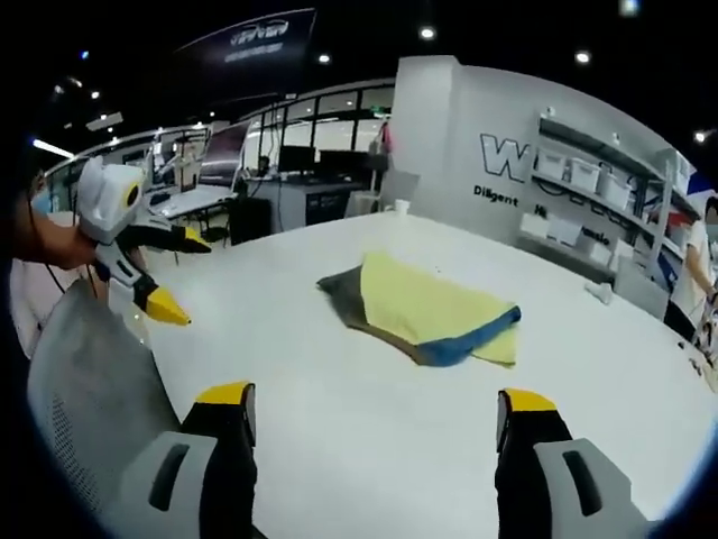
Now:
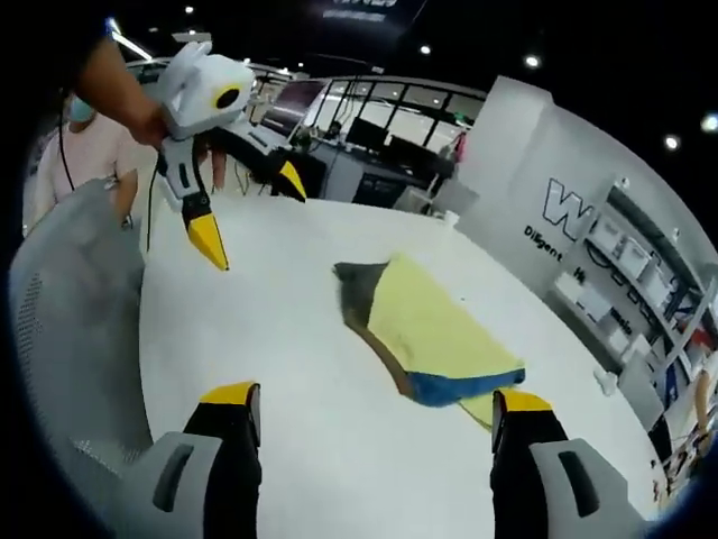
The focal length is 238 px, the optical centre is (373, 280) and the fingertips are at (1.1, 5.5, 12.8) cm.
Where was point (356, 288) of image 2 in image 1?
[344, 295]
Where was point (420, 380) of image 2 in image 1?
[433, 348]
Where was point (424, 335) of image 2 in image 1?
[418, 311]
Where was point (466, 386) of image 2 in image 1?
[471, 339]
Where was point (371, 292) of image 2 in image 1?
[359, 294]
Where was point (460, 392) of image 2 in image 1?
[468, 345]
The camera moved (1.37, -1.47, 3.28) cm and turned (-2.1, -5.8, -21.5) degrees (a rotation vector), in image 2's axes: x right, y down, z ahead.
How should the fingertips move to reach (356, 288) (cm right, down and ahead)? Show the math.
In image 1: (344, 295)
Lens distortion: too large to triangulate
Depth by eye ≈ 38.5 cm
Right of the camera = (x - centre x) * depth / focal length = (356 - 373) * 38.5 / 238 = -2.8 cm
Down from the camera = (y - centre y) * depth / focal length = (288 - 280) * 38.5 / 238 = 1.3 cm
From the fingertips = (right, down, depth) - fingertips = (-2.8, 1.3, 38.5) - (1.1, 5.5, 12.8) = (-3.9, -4.2, 25.7) cm
Between the fingers? no
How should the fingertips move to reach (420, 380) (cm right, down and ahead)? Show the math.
In image 1: (433, 348)
Lens distortion: too large to triangulate
Depth by eye ≈ 28.4 cm
Right of the camera ≈ 6.1 cm
Down from the camera ≈ 13.0 cm
From the fingertips = (right, down, depth) - fingertips = (6.1, 13.0, 28.4) - (1.1, 5.5, 12.8) = (5.0, 7.5, 15.6) cm
Between the fingers? no
